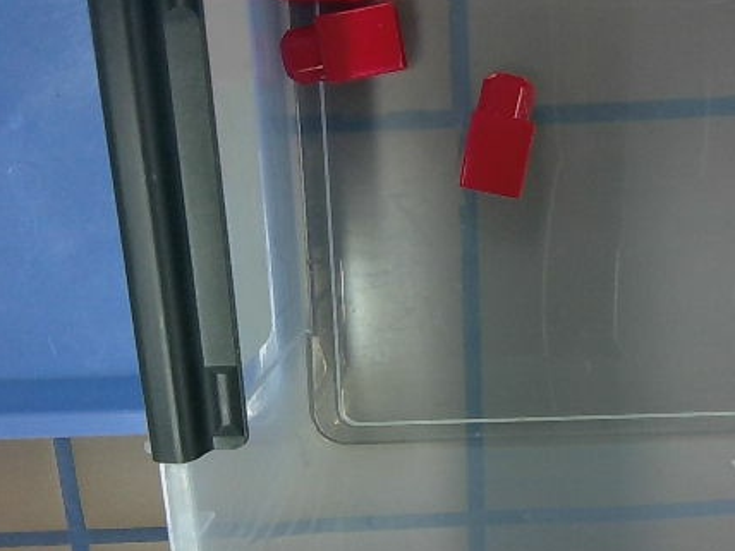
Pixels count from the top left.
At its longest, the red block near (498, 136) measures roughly 5.7 centimeters.
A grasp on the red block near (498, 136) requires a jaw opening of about 2.9 centimeters.
